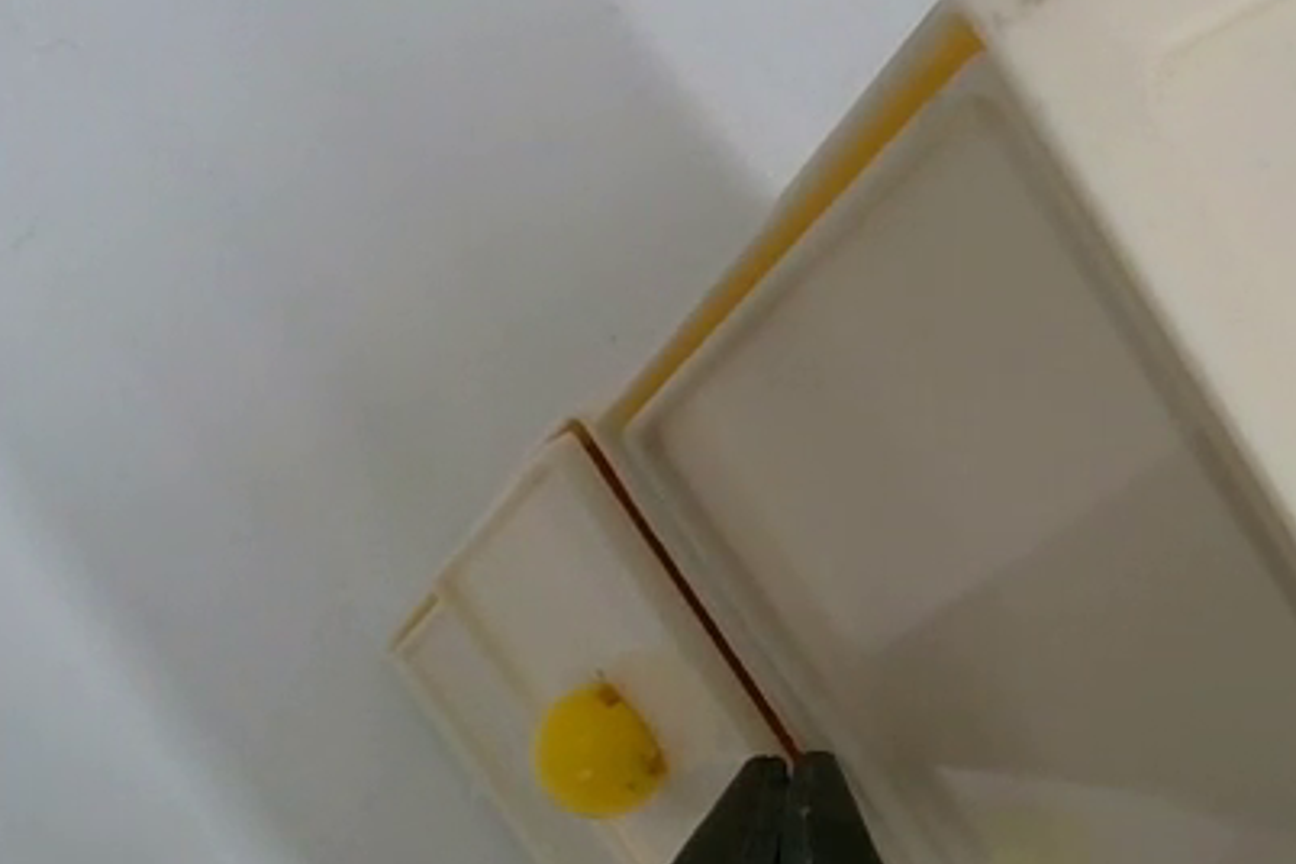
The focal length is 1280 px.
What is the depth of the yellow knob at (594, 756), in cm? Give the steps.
Physical span ≈ 1.9 cm
Endpoints: (557, 700), (630, 810)
Span in the image = √((630 - 557)² + (810 - 700)²) = 132 px
Depth = focal length × physical span / span in the image = 1280 × 1.9 / 132 = 18.4 cm
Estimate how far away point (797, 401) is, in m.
0.118
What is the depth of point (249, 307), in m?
0.286
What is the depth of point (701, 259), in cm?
34.3
